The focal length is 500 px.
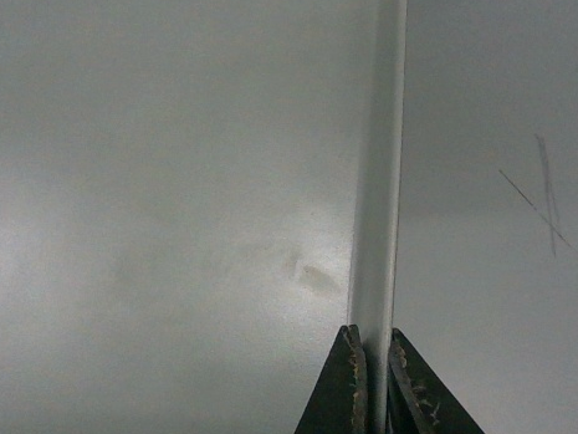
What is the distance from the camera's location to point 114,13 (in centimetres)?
16.3

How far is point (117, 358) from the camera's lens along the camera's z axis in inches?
4.47

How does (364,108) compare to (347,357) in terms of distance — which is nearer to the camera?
(347,357)

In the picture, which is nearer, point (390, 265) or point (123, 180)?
point (390, 265)

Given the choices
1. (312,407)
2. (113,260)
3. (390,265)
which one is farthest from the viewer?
(113,260)

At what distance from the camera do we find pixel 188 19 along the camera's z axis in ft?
0.507

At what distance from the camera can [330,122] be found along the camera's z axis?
0.414 ft

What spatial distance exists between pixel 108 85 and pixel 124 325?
0.238 feet

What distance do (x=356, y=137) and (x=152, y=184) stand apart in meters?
0.053

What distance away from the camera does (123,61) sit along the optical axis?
153mm

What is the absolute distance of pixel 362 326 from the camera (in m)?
0.097

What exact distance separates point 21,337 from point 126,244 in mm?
33

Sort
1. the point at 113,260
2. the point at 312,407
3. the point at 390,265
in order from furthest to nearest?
1. the point at 113,260
2. the point at 390,265
3. the point at 312,407

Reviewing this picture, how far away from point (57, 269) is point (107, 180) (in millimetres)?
25

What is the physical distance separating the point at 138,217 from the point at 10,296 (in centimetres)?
3.7

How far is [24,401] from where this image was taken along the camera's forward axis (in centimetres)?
11.7

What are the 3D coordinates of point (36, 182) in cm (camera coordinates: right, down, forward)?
(-6.8, -0.9, 14.0)

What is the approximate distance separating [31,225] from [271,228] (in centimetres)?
6.4

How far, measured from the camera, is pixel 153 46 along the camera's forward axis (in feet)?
0.502

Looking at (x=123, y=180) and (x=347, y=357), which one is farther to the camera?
(x=123, y=180)

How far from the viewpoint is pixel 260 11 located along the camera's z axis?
0.149m

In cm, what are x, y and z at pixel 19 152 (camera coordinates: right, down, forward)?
(-7.5, -1.8, 14.6)

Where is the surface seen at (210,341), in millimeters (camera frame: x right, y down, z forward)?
(-17, 27, 111)
